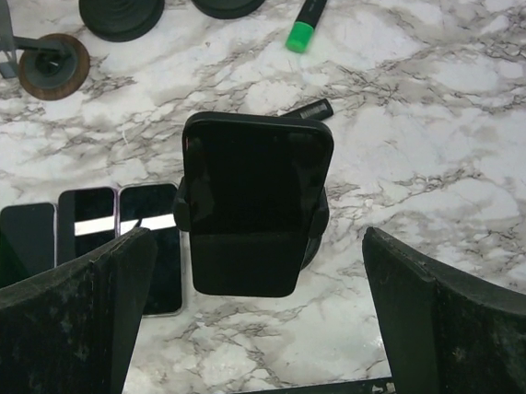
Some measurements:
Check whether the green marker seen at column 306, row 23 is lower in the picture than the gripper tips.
No.

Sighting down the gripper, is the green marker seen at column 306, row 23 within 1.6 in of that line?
No.

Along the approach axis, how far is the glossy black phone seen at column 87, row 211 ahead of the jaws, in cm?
Something like 17.3 cm.

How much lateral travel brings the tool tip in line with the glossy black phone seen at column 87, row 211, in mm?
Close to 208 mm left.

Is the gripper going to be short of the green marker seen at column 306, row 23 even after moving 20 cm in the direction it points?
Yes.

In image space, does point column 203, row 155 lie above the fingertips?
Yes.

